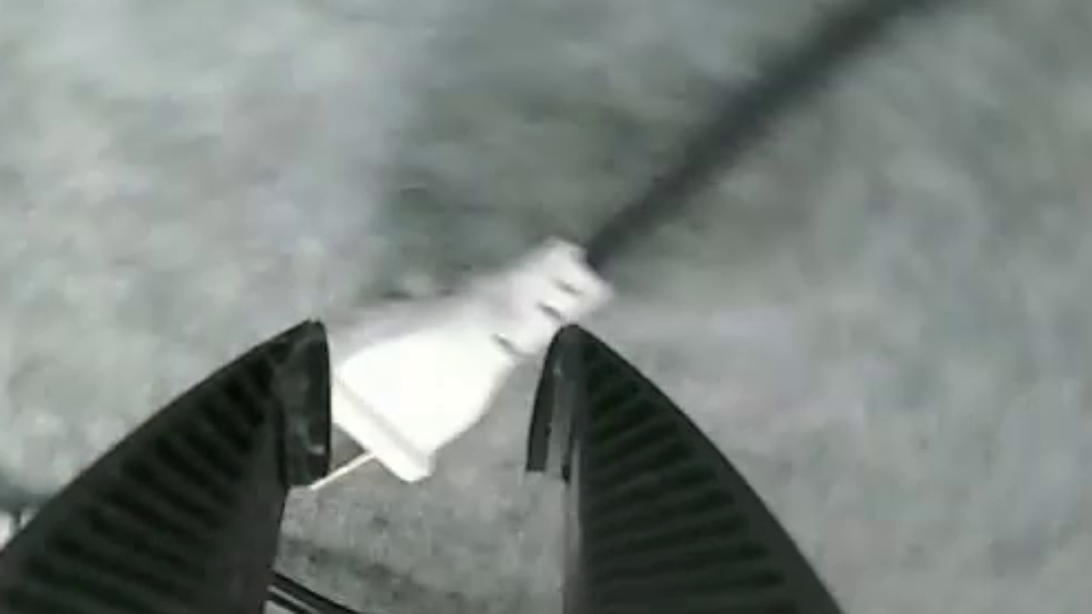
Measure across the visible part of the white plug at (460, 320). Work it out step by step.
Actual size ≈ 3.6 cm
Opposite edges: (346, 432), (534, 249)
Size in the image = √((534 - 346)² + (432 - 249)²) = 262 px
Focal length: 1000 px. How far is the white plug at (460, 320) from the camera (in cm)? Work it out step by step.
Distance = focal length × actual size / size in the image = 1000 × 3.6 / 262 = 13.7 cm
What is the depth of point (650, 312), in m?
0.142
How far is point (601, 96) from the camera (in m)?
0.125
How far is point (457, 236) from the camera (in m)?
0.136
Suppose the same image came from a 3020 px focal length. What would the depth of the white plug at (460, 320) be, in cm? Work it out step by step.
Distance = focal length × actual size / size in the image = 3020 × 3.6 / 262 = 41.5 cm
